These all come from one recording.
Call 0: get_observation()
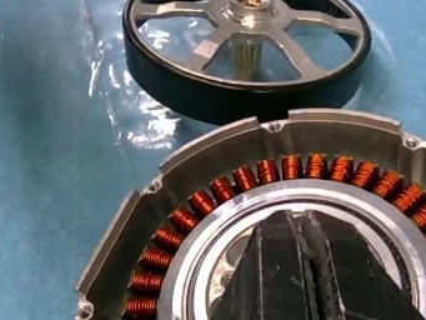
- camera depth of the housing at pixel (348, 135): 12.6 centimeters
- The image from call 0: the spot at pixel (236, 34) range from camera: 16.2 centimeters
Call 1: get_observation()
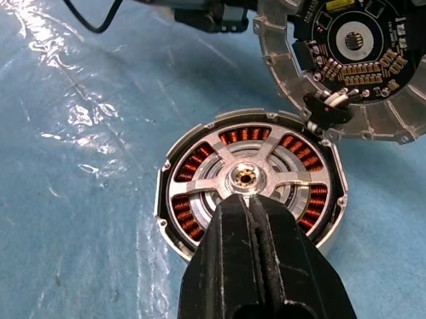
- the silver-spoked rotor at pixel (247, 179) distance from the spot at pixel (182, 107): 10.6 centimeters
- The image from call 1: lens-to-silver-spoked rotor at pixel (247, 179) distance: 16.8 centimeters
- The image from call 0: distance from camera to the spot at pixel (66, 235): 16.6 centimeters
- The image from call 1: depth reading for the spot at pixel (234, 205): 8.6 centimeters
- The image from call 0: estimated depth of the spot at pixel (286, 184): 12.4 centimeters
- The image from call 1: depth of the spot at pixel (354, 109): 15.2 centimeters
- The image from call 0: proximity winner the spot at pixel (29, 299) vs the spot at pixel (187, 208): the spot at pixel (187, 208)
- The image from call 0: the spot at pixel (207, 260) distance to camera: 11.5 centimeters
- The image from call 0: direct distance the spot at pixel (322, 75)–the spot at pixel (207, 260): 7.1 centimeters
